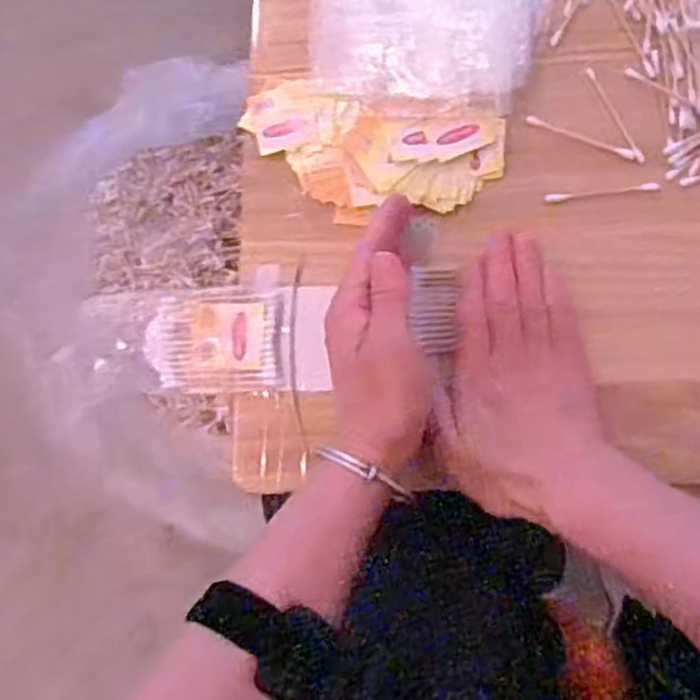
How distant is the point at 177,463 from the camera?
35.50 inches

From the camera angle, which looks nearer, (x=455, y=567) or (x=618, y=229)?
(x=455, y=567)

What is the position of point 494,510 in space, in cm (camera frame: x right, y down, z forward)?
(7.2, 8.0, 37.5)

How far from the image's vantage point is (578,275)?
0.43 meters

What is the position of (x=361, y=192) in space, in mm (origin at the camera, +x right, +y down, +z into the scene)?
(7, -96, 452)

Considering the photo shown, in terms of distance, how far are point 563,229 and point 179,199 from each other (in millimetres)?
580

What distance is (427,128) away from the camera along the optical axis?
17.63 inches

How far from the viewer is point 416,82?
44.8cm

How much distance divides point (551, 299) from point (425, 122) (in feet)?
0.44

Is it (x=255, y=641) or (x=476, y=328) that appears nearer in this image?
(x=255, y=641)

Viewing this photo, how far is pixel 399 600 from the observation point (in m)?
0.35

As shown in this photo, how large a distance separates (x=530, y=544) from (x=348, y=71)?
0.30 meters

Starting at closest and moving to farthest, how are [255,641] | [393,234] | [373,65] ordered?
1. [255,641]
2. [393,234]
3. [373,65]

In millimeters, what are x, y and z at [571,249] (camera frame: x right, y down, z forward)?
(134, -61, 436)

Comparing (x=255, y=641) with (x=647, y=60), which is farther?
(x=647, y=60)

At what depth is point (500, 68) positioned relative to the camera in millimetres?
428

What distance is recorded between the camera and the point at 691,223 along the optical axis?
1.418 ft

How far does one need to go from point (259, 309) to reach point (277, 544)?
0.459 feet

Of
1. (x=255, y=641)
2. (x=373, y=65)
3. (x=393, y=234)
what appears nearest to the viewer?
(x=255, y=641)

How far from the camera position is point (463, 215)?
0.45 meters

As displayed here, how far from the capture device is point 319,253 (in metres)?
0.46

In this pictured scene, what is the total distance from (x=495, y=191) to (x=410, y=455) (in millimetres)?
173

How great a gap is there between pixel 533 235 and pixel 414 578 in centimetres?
20.8
